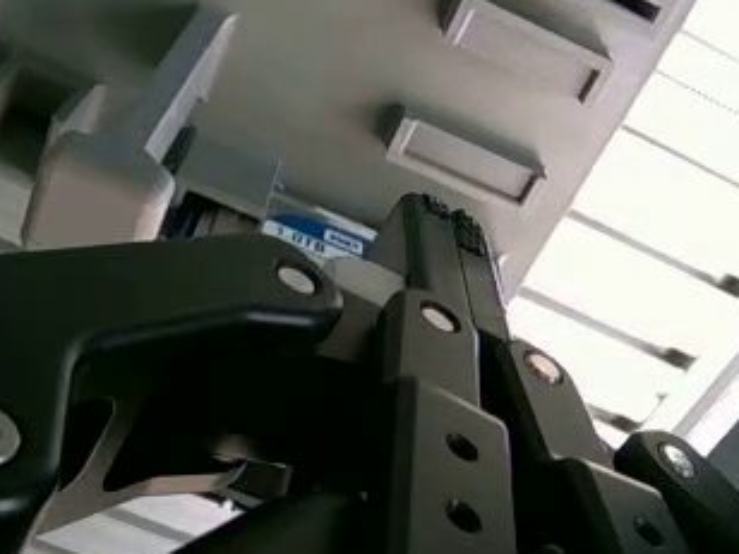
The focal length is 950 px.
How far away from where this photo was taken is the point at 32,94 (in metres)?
0.34

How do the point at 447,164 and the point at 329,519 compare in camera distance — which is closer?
the point at 329,519

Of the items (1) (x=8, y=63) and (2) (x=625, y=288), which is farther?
(2) (x=625, y=288)

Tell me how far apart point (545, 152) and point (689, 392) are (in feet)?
0.45

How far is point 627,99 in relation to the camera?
0.34 metres

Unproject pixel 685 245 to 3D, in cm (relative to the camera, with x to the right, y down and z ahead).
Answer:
(12.6, -1.2, 37.9)

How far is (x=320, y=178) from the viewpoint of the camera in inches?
14.22

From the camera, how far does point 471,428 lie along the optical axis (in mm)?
98

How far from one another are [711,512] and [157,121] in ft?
0.58

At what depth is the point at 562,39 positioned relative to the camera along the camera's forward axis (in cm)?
32.2

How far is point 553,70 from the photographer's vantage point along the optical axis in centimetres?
33.0

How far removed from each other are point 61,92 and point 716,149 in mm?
241

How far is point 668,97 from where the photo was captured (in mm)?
349

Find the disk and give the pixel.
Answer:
(315,233)

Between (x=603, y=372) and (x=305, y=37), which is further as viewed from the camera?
(x=603, y=372)

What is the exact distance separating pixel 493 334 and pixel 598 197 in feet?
0.81

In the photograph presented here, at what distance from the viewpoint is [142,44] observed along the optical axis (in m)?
0.34

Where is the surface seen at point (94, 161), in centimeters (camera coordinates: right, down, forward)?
(-6.2, -2.6, 21.4)
